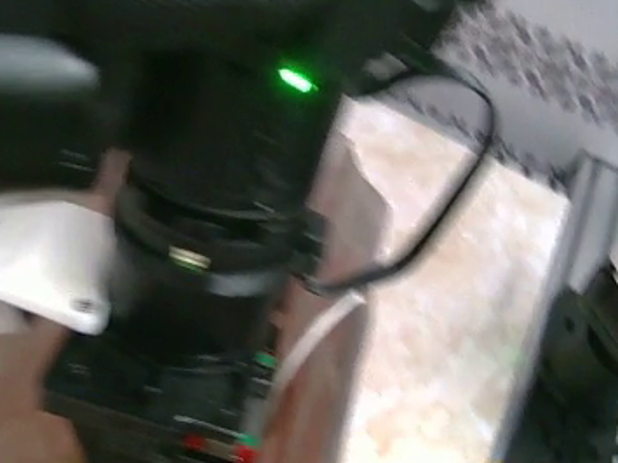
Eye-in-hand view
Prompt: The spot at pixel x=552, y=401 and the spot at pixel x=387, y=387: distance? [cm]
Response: Around 12.7 centimeters, point to point.

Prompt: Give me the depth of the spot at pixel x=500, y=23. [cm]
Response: It's about 73.8 centimeters away.

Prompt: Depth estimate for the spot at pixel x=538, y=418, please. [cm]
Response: About 53.3 centimeters.

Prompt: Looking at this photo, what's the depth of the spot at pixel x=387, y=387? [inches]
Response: Depth: 20.5 inches.

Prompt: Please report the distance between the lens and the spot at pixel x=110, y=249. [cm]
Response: Estimated at 19.4 centimeters.

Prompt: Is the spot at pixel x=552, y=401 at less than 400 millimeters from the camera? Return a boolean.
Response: false

